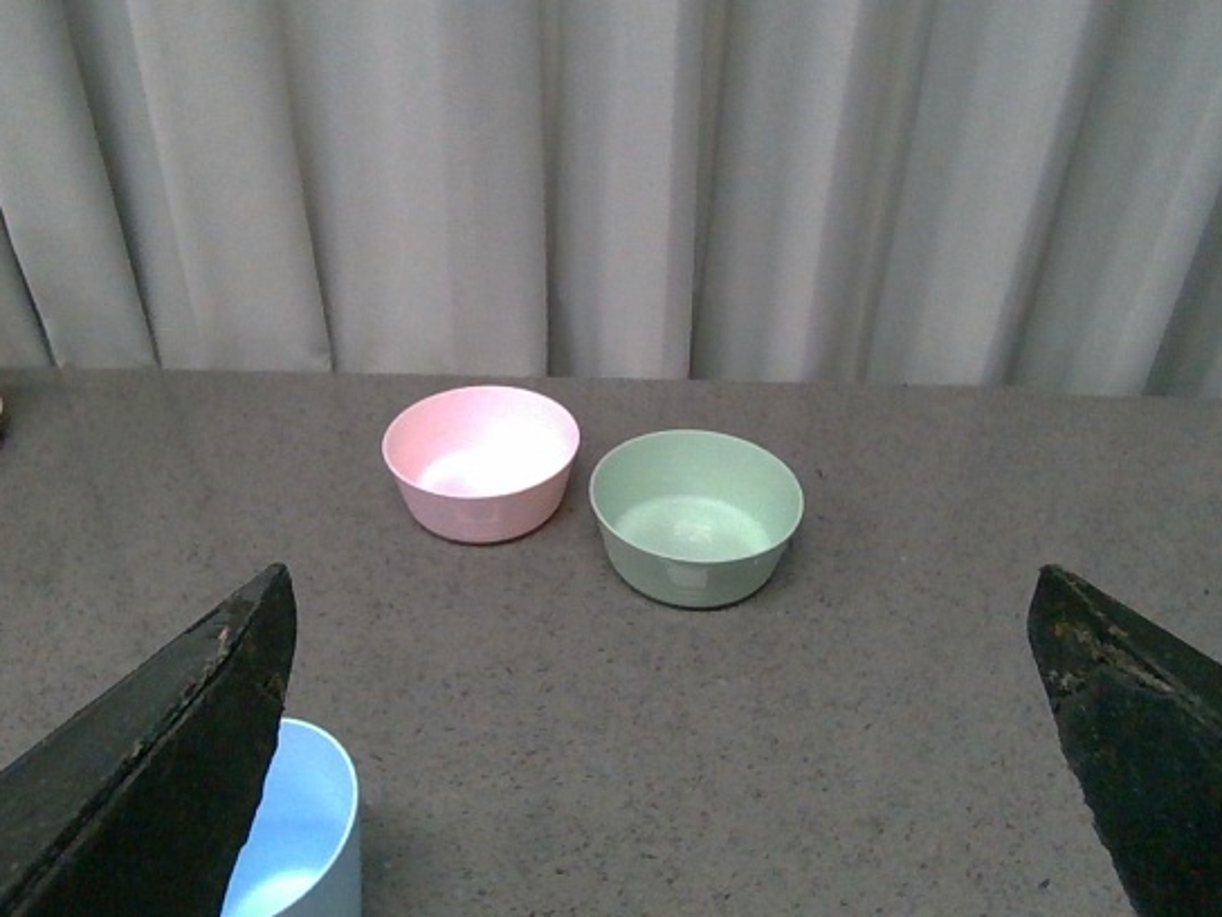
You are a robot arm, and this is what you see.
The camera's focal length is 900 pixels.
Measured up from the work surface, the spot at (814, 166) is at 17 centimeters.
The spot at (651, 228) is 12 centimeters above the work surface.
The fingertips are 28 centimeters off the work surface.
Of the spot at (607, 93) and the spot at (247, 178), the spot at (607, 93) is higher.
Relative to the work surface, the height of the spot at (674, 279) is 8 centimeters.
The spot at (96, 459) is 0 centimeters above the work surface.
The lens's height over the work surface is 35 centimeters.
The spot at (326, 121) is 19 centimeters above the work surface.
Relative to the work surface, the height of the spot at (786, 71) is 23 centimeters.
